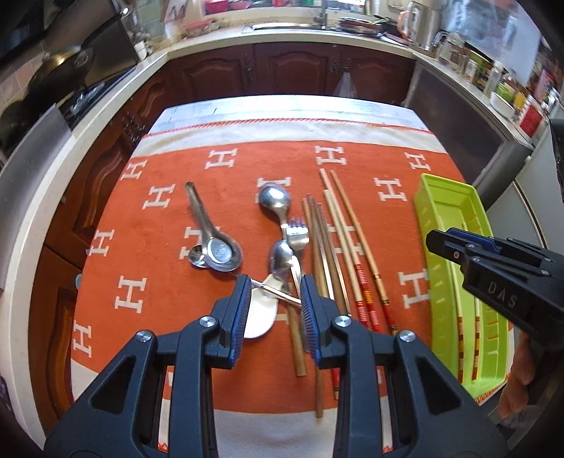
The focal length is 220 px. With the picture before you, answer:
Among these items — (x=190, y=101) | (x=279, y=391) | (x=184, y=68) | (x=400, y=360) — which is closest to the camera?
(x=400, y=360)

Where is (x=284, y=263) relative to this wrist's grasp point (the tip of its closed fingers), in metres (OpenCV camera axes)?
(0.008, 0.010, 0.096)

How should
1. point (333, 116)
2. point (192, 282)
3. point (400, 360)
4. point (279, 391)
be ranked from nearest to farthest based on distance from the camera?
1. point (400, 360)
2. point (279, 391)
3. point (192, 282)
4. point (333, 116)

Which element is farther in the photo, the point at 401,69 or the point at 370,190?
the point at 401,69

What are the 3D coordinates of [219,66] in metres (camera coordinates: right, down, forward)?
(-0.233, -0.634, 0.702)

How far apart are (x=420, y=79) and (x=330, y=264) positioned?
101.3 cm

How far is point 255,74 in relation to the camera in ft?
2.482

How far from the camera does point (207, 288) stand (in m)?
0.223

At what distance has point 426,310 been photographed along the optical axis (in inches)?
7.71

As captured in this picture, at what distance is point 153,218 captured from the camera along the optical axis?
0.274 m

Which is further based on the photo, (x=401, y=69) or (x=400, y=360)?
(x=401, y=69)

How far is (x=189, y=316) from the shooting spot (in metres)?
0.205

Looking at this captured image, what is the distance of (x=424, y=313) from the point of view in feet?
0.638

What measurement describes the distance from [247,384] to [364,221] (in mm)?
235

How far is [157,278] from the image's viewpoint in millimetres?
227

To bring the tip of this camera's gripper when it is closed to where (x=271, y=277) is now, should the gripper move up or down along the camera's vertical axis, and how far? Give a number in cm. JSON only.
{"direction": "down", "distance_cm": 2.4}

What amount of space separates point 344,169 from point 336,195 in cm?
5.5

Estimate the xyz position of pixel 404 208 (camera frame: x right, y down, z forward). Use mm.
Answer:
(184, -18, 274)

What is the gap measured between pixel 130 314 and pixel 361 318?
26.6 centimetres

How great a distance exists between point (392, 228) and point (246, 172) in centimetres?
22.1

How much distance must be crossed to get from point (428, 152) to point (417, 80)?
0.707 m

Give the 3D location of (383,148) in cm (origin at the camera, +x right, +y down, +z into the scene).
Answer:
(19.5, -13.3, 34.5)

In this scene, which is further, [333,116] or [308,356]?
[333,116]

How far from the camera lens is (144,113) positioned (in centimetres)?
54.3

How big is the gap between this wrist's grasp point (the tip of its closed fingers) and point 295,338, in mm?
100

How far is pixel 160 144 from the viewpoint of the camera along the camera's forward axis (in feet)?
1.204

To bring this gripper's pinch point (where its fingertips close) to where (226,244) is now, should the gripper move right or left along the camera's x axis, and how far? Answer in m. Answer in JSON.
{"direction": "left", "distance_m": 0.058}
